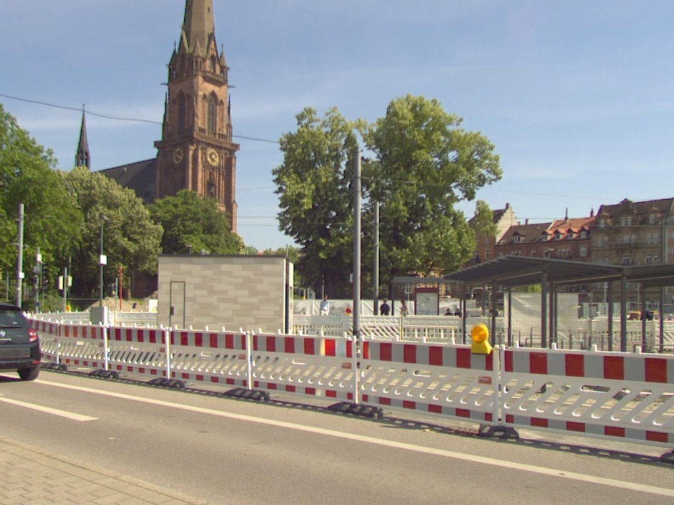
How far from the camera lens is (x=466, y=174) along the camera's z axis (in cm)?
5854

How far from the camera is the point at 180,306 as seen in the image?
17.5 metres

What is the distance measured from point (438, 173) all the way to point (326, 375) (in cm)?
4970

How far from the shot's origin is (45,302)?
62.9 m

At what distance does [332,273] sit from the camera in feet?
204

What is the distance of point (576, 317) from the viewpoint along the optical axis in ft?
73.2

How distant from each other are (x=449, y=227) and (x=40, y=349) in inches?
1892

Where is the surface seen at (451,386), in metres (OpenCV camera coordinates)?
(2.46, 2.80, 13.57)

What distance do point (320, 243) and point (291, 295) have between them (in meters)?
34.8

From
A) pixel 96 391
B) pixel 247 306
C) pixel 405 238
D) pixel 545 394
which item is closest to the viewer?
pixel 96 391

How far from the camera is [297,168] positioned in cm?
6549

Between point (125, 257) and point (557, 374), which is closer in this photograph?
point (557, 374)

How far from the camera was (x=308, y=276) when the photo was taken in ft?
196

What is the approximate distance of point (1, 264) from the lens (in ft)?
208

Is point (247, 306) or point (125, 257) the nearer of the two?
point (247, 306)

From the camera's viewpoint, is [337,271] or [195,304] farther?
[337,271]

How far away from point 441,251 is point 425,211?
4.17 metres

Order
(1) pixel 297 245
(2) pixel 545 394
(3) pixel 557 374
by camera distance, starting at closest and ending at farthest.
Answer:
(3) pixel 557 374 → (2) pixel 545 394 → (1) pixel 297 245

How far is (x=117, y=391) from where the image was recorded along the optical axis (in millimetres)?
10614

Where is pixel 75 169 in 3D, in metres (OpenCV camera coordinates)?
(-29.35, -9.08, 68.21)

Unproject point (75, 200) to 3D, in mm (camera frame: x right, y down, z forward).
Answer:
(-27718, -5457, 64172)

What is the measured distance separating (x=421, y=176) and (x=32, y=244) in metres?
37.4

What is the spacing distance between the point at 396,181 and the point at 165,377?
46.1 metres
